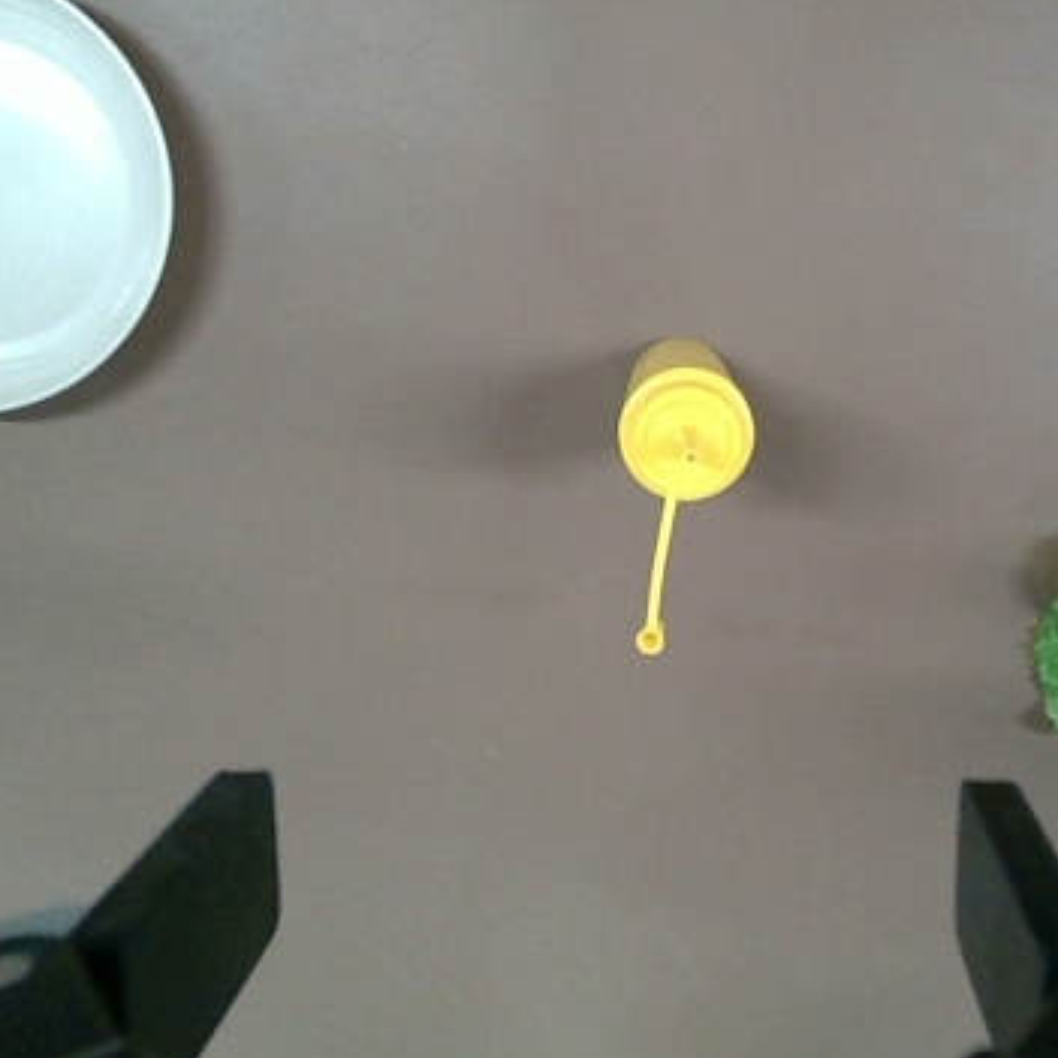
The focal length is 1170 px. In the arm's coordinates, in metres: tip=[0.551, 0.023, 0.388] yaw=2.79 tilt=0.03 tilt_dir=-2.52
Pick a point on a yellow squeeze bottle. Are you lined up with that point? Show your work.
Yellow squeeze bottle: at (685, 435)
Spot straight below the gripper: (655, 490)
Gap right in the picture ~ 0.010 m
Gap up in the picture ~ 0.019 m
Picture right, in the arm's axes = (cos(yaw), sin(yaw)) = (cos(2.79), sin(2.79)) = (-0.939, 0.344)
Picture up, in the arm's axes = (-sin(yaw), cos(yaw)) = (-0.344, -0.939)
Move = gap right * picture right + gap up * picture up = 0.010 * (-0.939, 0.344) + 0.019 * (-0.344, -0.939) = (-0.016, -0.014) m
Goal = tip + move = (0.551, 0.023) + (-0.016, -0.014) = (0.535, 0.009) m
Distance to move = sqrt((-0.016)**2 + (-0.014)**2) = 0.021 m
Lined up (within 0.02 m)? 0.021 >= 0.02, so no
